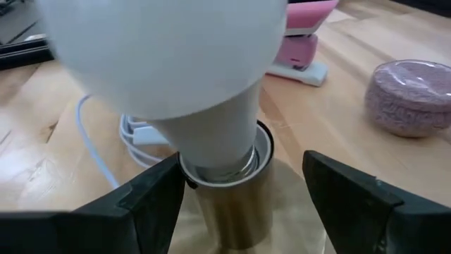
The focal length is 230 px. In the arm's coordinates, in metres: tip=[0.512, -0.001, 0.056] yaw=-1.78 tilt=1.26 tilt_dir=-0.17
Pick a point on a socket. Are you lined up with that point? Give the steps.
Socket: at (236, 201)
Where the gripper would land if it went straight down: (253, 220)
Error right in the image: about -0.006 m
Error up in the image: about -0.021 m (as if seen from straight overhead; perspective puts the point's pixel above the landing spot)
Image right, in the arm's axes = (cos(yaw), sin(yaw)) = (cos(-1.78), sin(-1.78)) = (-0.208, -0.978)
Image up, in the arm's axes = (-sin(yaw), cos(yaw)) = (0.978, -0.208)
Move = error right * image right + error up * image up = -0.006 * (-0.208, -0.978) + (-0.021) * (0.978, -0.208) = (-0.019, 0.010) m
New position = tip + move = (0.512, -0.001) + (-0.019, 0.010) = (0.493, 0.009) m
Length of the move = sqrt((-0.019)^2 + 0.010^2) = 0.021 m
Lined up (within 0.02 m)? 0.021 >= 0.02, so no
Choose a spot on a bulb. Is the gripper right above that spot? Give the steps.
Bulb: at (177, 70)
Where the gripper would land if it went straight down: (253, 220)
Error right in the image: about -0.012 m
Error up in the image: about -0.030 m (as if seen from straight overhead; perspective puts the point's pixel above the landing spot)
Image right, in the arm's axes = (cos(yaw), sin(yaw)) = (cos(-1.78), sin(-1.78)) = (-0.208, -0.978)
Image up, in the arm's axes = (-sin(yaw), cos(yaw)) = (0.978, -0.208)
Move = error right * image right + error up * image up = -0.012 * (-0.208, -0.978) + (-0.030) * (0.978, -0.208) = (-0.027, 0.018) m
New position = tip + move = (0.512, -0.001) + (-0.027, 0.018) = (0.485, 0.017) m
Length of the move = sqrt((-0.027)^2 + 0.018^2) = 0.032 m
Lined up (within 0.02 m)? 0.032 >= 0.02, so no
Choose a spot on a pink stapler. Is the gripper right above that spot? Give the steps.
Pink stapler: at (299, 49)
Where the gripper would land if it went straight down: (253, 220)
Error right in the image: about 0.060 m
Error up in the image: about 0.143 m
Image right, in the arm's axes = (cos(yaw), sin(yaw)) = (cos(-1.78), sin(-1.78)) = (-0.208, -0.978)
Image up, in the arm's axes = (-sin(yaw), cos(yaw)) = (0.978, -0.208)
Move = error right * image right + error up * image up = 0.060 * (-0.208, -0.978) + 0.143 * (0.978, -0.208) = (0.127, -0.088) m
New position = tip + move = (0.512, -0.001) + (0.127, -0.088) = (0.639, -0.089) m
Length of the move = sqrt(0.127^2 + (-0.088)^2) = 0.155 m
Lined up (within 0.02 m)? 0.155 >= 0.02, so no
